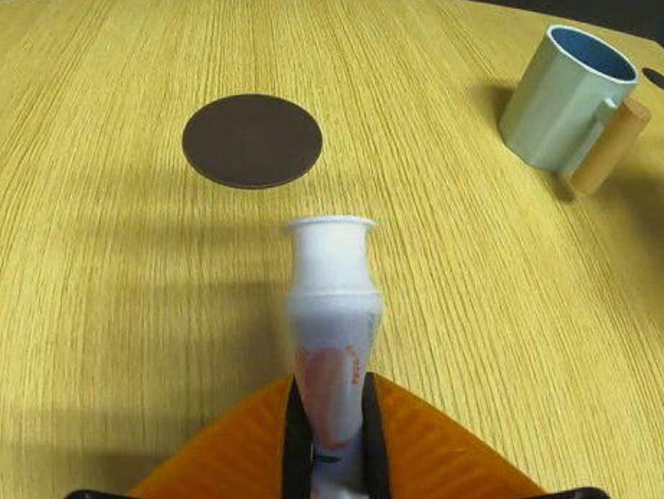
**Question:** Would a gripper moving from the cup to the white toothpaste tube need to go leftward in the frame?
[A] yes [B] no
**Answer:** A

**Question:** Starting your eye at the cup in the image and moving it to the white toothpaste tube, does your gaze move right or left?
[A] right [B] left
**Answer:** B

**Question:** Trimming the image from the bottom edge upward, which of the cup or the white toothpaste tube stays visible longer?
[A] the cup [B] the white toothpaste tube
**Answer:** A

